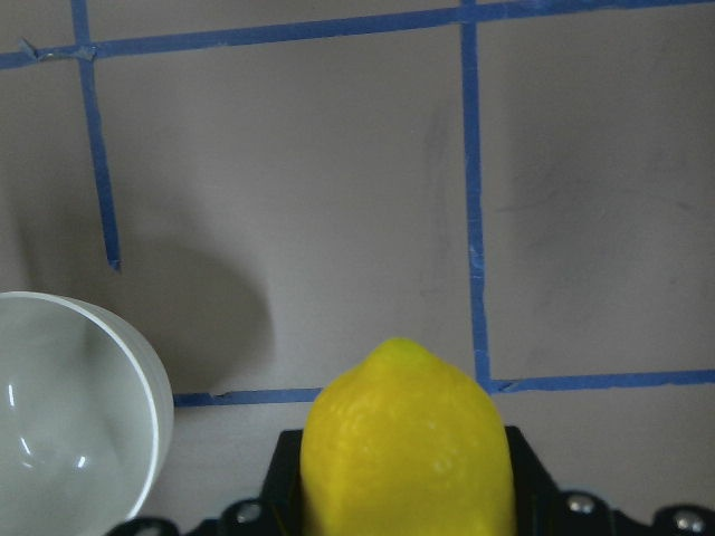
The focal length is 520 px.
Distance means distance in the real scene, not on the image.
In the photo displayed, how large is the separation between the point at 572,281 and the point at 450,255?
0.264 feet

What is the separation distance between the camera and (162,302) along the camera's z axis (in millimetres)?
357

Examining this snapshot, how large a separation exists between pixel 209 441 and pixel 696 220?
35.8cm

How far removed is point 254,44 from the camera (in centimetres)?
32.3

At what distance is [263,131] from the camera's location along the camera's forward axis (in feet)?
1.09

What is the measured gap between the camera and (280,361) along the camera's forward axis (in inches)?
14.15

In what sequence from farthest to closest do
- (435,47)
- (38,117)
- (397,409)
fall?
(38,117)
(435,47)
(397,409)

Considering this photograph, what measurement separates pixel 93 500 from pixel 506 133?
1.188 feet

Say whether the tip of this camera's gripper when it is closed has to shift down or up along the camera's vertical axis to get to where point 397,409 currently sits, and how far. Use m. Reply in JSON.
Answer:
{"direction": "up", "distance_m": 0.025}

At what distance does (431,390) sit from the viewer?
0.411ft

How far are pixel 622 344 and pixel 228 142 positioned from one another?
0.29 meters

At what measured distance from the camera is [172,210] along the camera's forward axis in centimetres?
34.5

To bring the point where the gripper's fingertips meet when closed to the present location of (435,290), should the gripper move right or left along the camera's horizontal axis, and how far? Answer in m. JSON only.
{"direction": "right", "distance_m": 0.038}

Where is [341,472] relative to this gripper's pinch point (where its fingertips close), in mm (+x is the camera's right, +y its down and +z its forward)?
(-16, -11, -41)

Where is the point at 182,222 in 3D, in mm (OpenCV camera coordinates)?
(-118, -30, 346)

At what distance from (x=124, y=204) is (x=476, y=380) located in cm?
26.4

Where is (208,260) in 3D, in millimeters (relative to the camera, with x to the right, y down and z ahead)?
(-102, -5, 350)

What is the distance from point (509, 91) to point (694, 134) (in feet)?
0.38

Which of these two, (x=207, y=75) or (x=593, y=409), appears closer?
(x=207, y=75)

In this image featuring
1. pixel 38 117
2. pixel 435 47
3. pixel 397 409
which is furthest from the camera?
pixel 38 117

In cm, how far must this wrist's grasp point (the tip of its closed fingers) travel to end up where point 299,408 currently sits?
21.5

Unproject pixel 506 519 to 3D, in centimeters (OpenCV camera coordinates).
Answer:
(3.5, 5.9, 12.2)

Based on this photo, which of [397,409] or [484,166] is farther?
[484,166]

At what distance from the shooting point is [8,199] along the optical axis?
351mm

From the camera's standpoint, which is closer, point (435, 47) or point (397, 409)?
point (397, 409)

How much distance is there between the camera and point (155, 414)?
0.27 m

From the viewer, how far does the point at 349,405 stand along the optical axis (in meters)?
0.13
